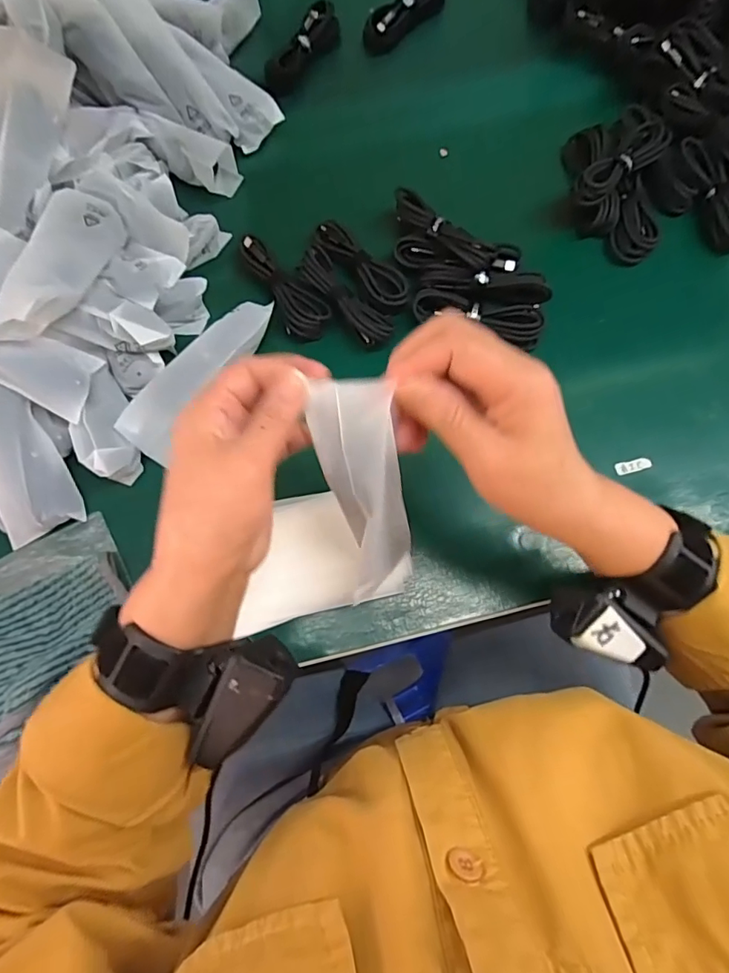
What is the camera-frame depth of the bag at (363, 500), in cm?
28.4
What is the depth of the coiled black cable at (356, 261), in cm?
44.9
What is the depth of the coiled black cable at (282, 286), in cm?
44.7
